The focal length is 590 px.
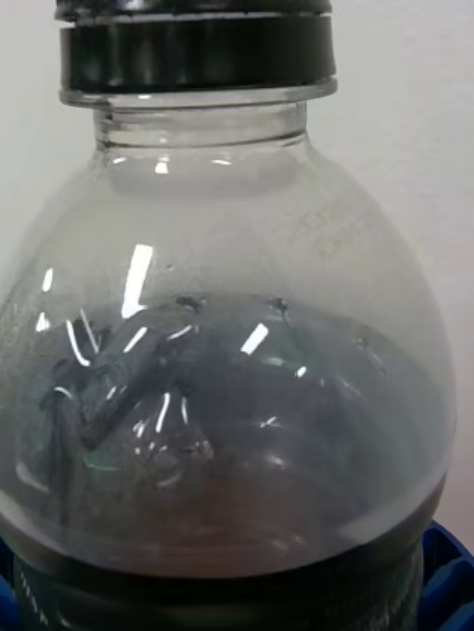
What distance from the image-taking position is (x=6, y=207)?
305 millimetres

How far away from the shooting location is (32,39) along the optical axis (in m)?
0.259

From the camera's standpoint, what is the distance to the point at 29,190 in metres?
0.296

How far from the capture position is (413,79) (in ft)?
0.728

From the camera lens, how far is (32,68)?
265 mm

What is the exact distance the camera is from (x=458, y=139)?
0.226 m

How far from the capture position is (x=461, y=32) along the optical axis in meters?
0.210
